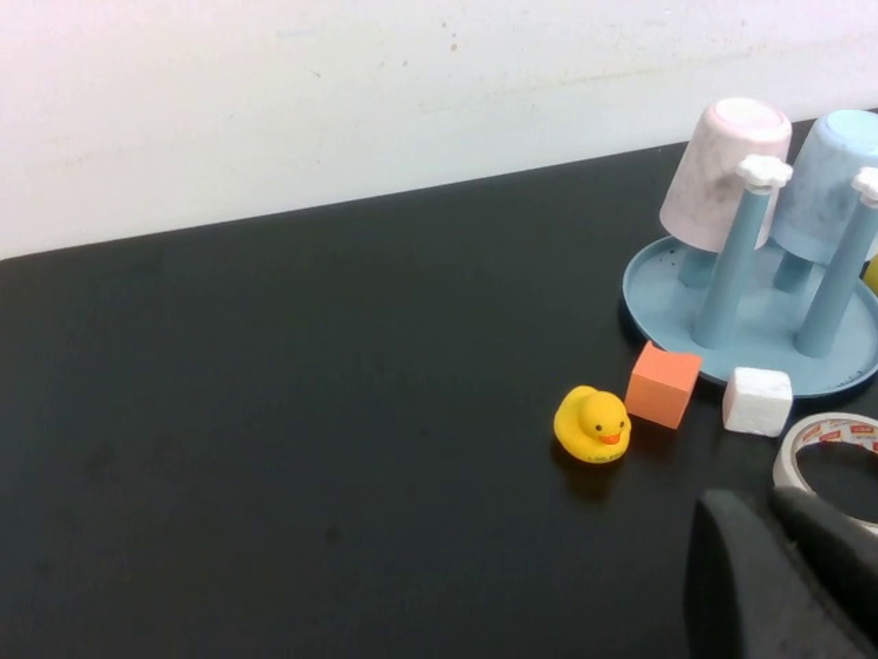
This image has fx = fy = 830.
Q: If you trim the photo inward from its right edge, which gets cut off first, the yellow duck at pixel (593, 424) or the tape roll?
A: the tape roll
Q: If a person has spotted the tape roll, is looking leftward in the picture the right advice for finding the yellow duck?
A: yes
